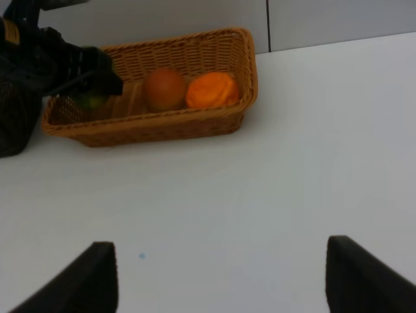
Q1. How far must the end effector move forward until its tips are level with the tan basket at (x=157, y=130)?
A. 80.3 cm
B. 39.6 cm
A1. B

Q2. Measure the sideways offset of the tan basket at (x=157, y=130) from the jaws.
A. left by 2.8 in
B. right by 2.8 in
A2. A

